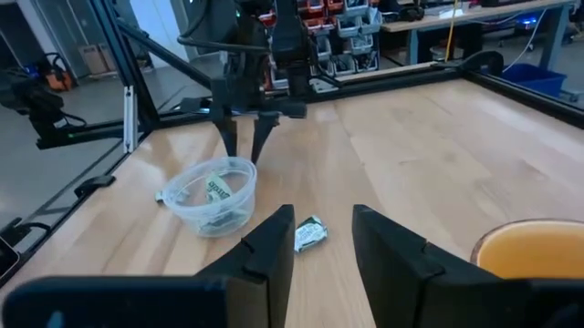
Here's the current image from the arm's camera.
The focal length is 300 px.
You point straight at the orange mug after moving 10cm to the right and 3cm down.
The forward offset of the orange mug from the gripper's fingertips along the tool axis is 2cm.
